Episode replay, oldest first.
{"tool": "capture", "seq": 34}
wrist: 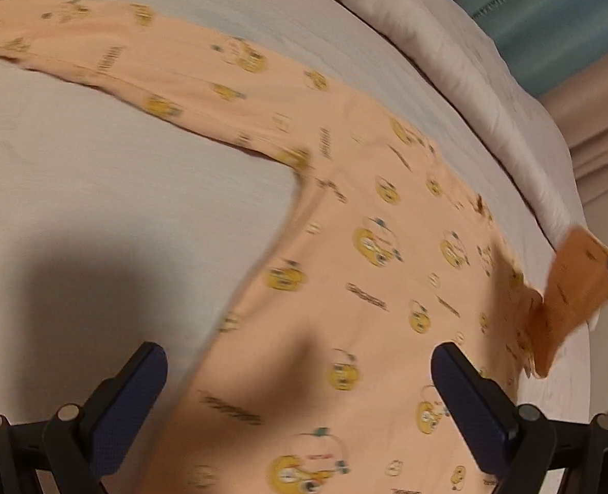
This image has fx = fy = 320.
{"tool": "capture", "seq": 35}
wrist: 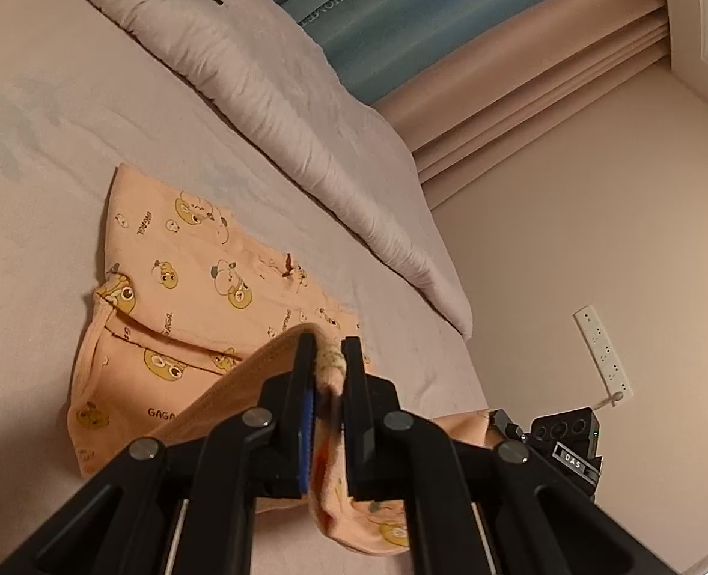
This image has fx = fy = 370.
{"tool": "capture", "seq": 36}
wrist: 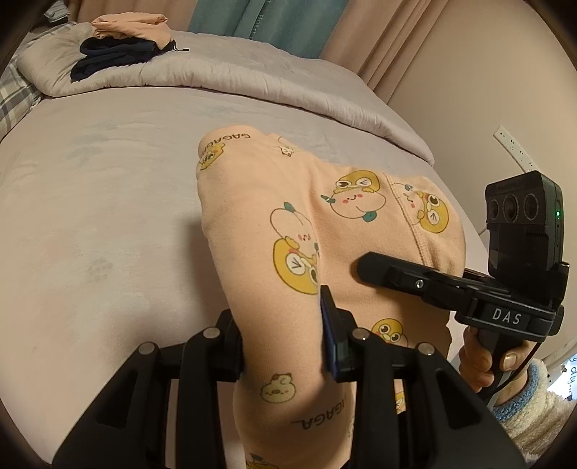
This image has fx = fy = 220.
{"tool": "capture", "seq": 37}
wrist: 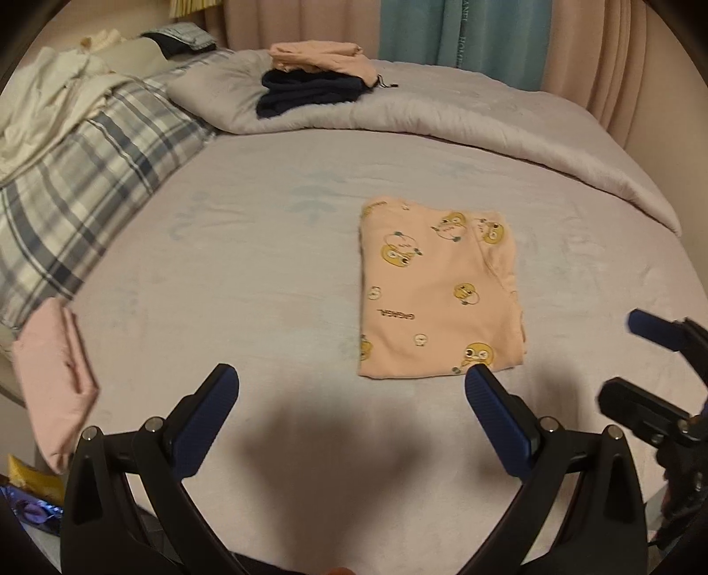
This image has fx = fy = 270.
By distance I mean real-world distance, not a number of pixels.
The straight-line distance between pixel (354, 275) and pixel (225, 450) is twenty-one centimetres.
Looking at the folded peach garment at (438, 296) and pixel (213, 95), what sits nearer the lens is the folded peach garment at (438, 296).
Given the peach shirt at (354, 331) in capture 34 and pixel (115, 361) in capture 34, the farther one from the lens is the peach shirt at (354, 331) in capture 34.
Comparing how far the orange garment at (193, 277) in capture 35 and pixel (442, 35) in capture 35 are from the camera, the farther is pixel (442, 35) in capture 35.
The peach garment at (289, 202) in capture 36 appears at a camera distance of eleven centimetres.
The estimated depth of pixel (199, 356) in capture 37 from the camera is twenty-three centimetres.
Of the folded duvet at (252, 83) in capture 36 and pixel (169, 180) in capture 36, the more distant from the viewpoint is the folded duvet at (252, 83) in capture 36.
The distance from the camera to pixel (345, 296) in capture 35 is fifty centimetres.
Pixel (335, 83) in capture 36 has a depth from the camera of seventy-three centimetres.
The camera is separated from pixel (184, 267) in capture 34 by sixteen centimetres.
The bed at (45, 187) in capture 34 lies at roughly twelve centimetres from the camera.
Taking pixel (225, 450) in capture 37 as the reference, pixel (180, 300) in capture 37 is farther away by nine centimetres.
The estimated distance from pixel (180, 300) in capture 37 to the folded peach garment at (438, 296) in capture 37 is twenty-eight centimetres.
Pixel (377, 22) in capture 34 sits forty centimetres from the camera.
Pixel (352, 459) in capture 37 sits eighteen centimetres from the camera.
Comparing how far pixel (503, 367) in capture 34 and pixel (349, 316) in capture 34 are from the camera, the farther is pixel (503, 367) in capture 34.
